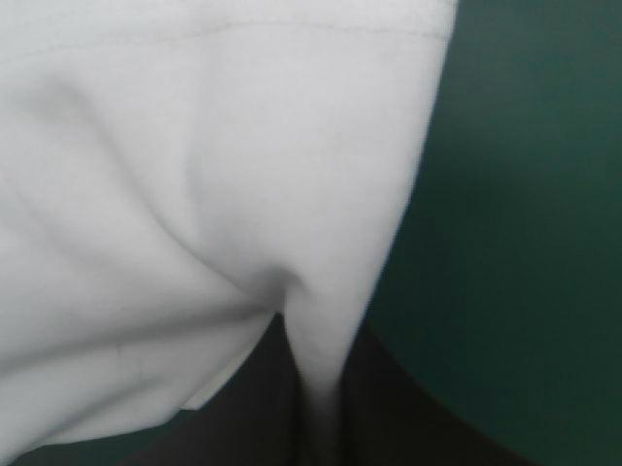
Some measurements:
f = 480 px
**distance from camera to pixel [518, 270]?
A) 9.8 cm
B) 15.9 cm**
B) 15.9 cm

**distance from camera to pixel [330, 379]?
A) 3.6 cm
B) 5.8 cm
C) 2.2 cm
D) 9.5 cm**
D) 9.5 cm

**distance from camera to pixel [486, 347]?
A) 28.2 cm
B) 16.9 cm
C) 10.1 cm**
B) 16.9 cm

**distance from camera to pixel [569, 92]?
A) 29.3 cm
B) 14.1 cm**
B) 14.1 cm

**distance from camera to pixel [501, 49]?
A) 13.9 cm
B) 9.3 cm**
A) 13.9 cm

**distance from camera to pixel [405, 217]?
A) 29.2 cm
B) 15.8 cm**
B) 15.8 cm

